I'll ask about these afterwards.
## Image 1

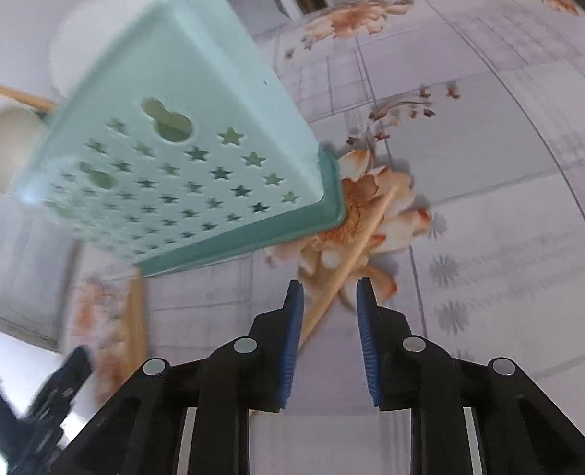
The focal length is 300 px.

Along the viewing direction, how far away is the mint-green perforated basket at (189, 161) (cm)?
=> ~13.4 cm.
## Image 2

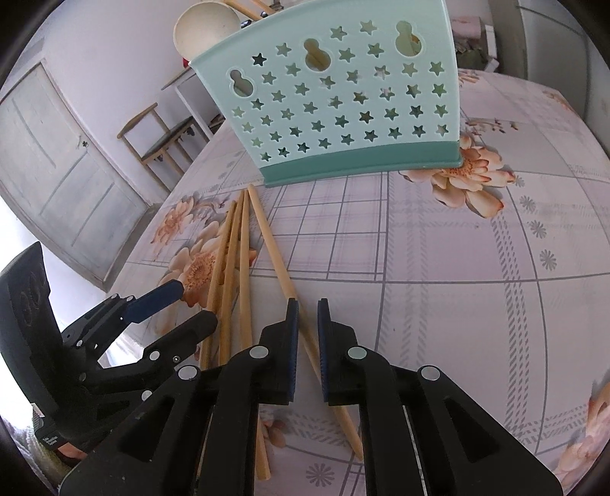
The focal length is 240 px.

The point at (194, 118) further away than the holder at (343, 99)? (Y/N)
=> Y.
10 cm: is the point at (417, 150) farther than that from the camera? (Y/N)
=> Y.
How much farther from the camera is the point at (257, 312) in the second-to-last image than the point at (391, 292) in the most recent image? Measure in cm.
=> 6.5 cm.
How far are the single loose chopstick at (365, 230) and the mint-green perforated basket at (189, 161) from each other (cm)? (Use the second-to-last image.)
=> ~10.5 cm.
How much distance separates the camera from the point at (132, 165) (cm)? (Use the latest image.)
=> ~132.5 cm.
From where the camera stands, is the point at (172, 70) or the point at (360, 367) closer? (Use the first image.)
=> The point at (172, 70).
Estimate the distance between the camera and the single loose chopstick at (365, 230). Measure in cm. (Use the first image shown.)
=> ~17.1 cm.
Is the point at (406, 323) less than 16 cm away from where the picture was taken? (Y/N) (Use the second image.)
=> Y.
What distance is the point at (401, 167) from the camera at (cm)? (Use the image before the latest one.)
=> ~17.6 cm.
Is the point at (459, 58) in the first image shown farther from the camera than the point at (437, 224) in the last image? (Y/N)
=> Y.
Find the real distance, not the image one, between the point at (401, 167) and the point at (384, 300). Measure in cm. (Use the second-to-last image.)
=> ~8.5 cm.
